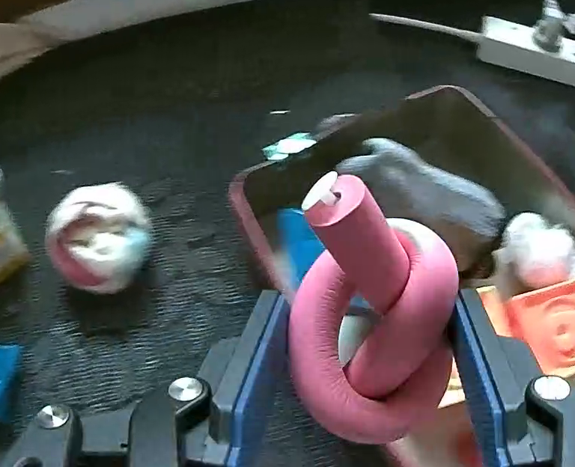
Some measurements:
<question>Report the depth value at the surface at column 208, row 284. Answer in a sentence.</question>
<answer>The camera is 29.0 centimetres from the surface at column 208, row 284.</answer>
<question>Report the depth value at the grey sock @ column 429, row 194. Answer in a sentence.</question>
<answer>The camera is 24.8 centimetres from the grey sock @ column 429, row 194.</answer>
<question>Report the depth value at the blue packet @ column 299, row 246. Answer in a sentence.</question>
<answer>The camera is 22.6 centimetres from the blue packet @ column 299, row 246.</answer>
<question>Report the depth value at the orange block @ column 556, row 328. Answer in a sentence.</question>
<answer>The camera is 20.6 centimetres from the orange block @ column 556, row 328.</answer>
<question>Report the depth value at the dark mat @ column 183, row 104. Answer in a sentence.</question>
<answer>The camera is 36.9 centimetres from the dark mat @ column 183, row 104.</answer>
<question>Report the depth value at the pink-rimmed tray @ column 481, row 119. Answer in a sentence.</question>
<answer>The camera is 28.7 centimetres from the pink-rimmed tray @ column 481, row 119.</answer>
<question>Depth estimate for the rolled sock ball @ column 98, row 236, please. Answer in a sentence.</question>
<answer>It's 26.5 centimetres away.</answer>
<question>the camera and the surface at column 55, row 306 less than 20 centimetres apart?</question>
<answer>no</answer>
